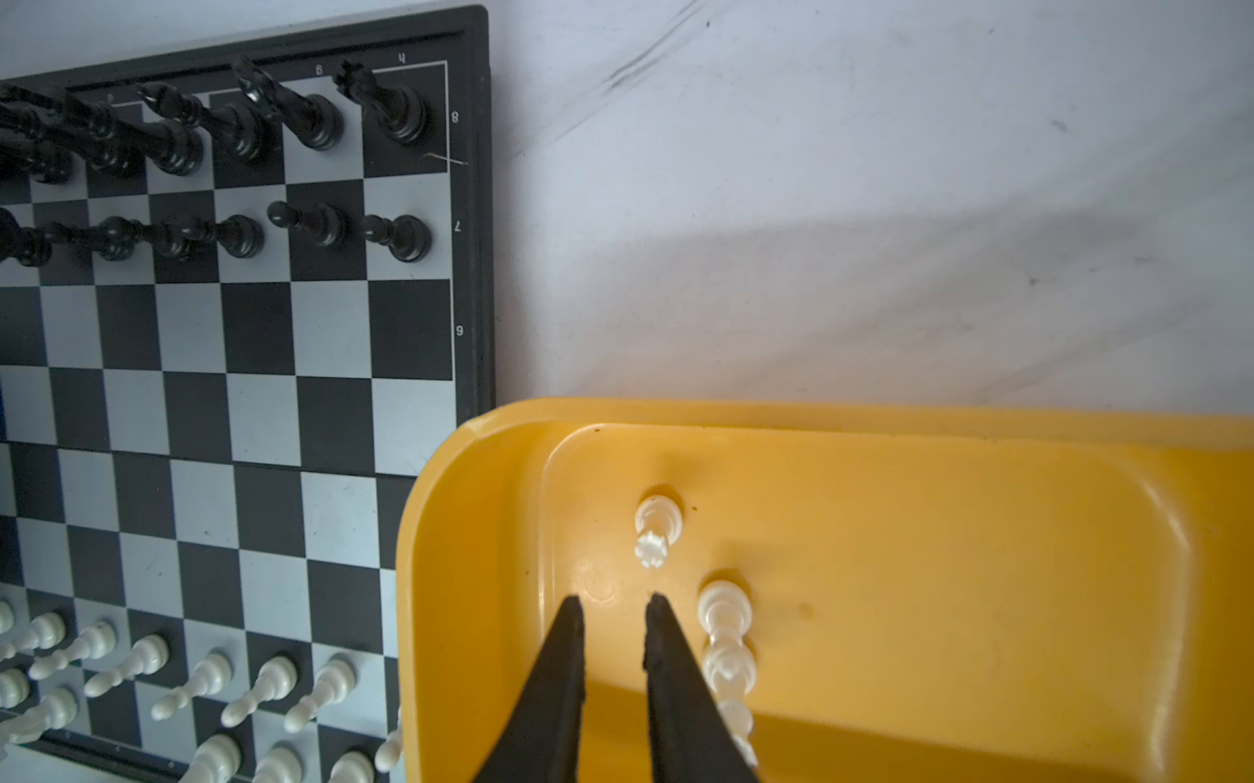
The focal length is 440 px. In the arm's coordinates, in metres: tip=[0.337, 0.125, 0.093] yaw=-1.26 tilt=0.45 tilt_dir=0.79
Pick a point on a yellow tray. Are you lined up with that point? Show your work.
Yellow tray: pixel (995, 572)
Spot straight below the gripper: (646, 504)
Offset right in the image ≈ 0.117 m
Offset up in the image ≈ -0.015 m
Image right, in the arm's axes = (cos(yaw), sin(yaw)) = (cos(-1.26), sin(-1.26)) = (0.306, -0.952)
Image up, in the arm's axes = (-sin(yaw), cos(yaw)) = (0.952, 0.306)
Move = offset right × image right + offset up × image up = 0.117 × (0.306, -0.952) + (-0.015) × (0.952, 0.306) = (0.022, -0.116) m
New position = tip + move = (0.337, 0.125) + (0.022, -0.116) = (0.359, 0.009) m
Distance to move = √(0.022² + (-0.116)²) = 0.118 m
Lined up (within 0.02 m)? 0.118 ≥ 0.02, so no
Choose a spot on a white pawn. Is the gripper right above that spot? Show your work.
White pawn: pixel (211, 675)
Spot straight below the gripper: (646, 504)
Offset right in the image ≈ -0.192 m
Offset up in the image ≈ -0.082 m
Image right, in the arm's axes = (cos(yaw), sin(yaw)) = (cos(-1.26), sin(-1.26)) = (0.306, -0.952)
Image up, in the arm's axes = (-sin(yaw), cos(yaw)) = (0.952, 0.306)
Move = offset right × image right + offset up × image up = -0.192 × (0.306, -0.952) + (-0.082) × (0.952, 0.306) = (-0.137, 0.158) m
New position = tip + move = (0.337, 0.125) + (-0.137, 0.158) = (0.200, 0.283) m
Distance to move = √((-0.137)² + 0.158²) = 0.209 m
Lined up (within 0.02 m)? 0.209 ≥ 0.02, so no
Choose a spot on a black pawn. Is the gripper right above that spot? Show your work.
Black pawn: pixel (319, 221)
Spot straight below the gripper: (646, 504)
Offset right in the image ≈ -0.120 m
Offset up in the image ≈ 0.098 m
Image right, in the arm's axes = (cos(yaw), sin(yaw)) = (cos(-1.26), sin(-1.26)) = (0.306, -0.952)
Image up, in the arm's axes = (-sin(yaw), cos(yaw)) = (0.952, 0.306)
Move = offset right × image right + offset up × image up = -0.120 × (0.306, -0.952) + 0.098 × (0.952, 0.306) = (0.057, 0.144) m
New position = tip + move = (0.337, 0.125) + (0.057, 0.144) = (0.394, 0.269) m
Distance to move = √(0.057² + 0.144²) = 0.155 m
Lined up (within 0.02 m)? 0.155 ≥ 0.02, so no
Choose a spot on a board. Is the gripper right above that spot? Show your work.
Board: pixel (232, 400)
Spot straight below the gripper: (646, 504)
Offset right in the image ≈ -0.177 m
Offset up in the image ≈ 0.033 m
Image right, in the arm's axes = (cos(yaw), sin(yaw)) = (cos(-1.26), sin(-1.26)) = (0.306, -0.952)
Image up, in the arm's axes = (-sin(yaw), cos(yaw)) = (0.952, 0.306)
Move = offset right × image right + offset up × image up = -0.177 × (0.306, -0.952) + 0.033 × (0.952, 0.306) = (-0.023, 0.179) m
New position = tip + move = (0.337, 0.125) + (-0.023, 0.179) = (0.314, 0.304) m
Distance to move = √((-0.023)² + 0.179²) = 0.180 m
Lined up (within 0.02 m)? 0.180 ≥ 0.02, so no
